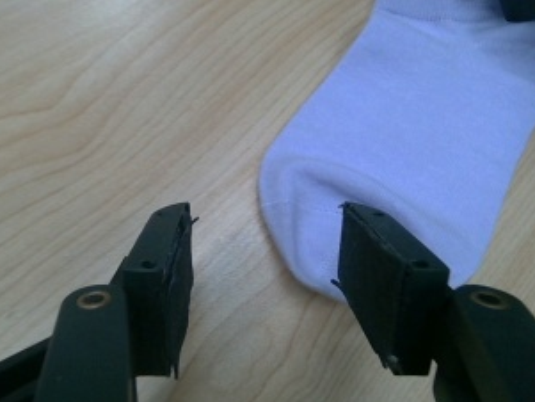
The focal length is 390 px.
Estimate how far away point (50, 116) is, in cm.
15.1
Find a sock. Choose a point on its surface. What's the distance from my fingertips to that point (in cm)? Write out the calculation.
Where the fingertips would meet: at (258, 237), depth: about 11.4 cm
Sock: at (402, 141), depth: about 15.0 cm
Ahead = object depth - fingertip depth = 15.0 - 11.4 = 3.6 cm
Right of the fingertips: about 5.9 cm
Down from the fingertips: about -3.5 cm
Distance = sqrt(ahead^2 + right^2 + down^2) = sqrt(3.6^2 + 5.9^2 + (-3.5)^2) = 7.7 cm
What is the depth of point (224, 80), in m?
0.16
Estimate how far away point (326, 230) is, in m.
0.13
